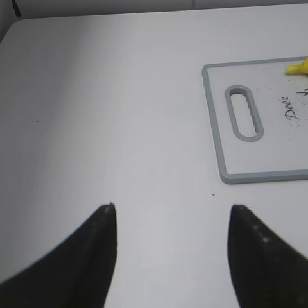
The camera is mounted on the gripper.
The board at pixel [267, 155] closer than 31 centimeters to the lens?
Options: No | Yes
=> No
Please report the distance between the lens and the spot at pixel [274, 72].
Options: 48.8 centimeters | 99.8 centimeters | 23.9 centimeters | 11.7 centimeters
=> 48.8 centimeters
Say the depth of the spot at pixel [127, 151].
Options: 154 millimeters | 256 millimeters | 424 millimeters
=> 424 millimeters
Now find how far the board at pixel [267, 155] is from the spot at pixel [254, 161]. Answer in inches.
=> 0.8 inches
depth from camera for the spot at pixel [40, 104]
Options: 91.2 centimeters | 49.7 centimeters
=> 49.7 centimeters
